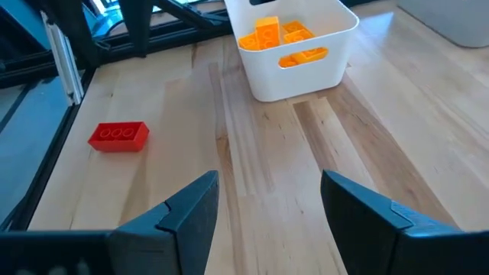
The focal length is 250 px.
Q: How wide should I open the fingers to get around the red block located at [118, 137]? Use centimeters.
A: 3.7 centimeters
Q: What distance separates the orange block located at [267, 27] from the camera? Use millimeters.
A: 334 millimeters
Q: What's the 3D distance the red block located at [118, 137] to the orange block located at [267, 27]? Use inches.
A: 9.4 inches
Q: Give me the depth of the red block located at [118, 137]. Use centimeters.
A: 30.0 centimeters
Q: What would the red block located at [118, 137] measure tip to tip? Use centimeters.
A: 6.9 centimeters
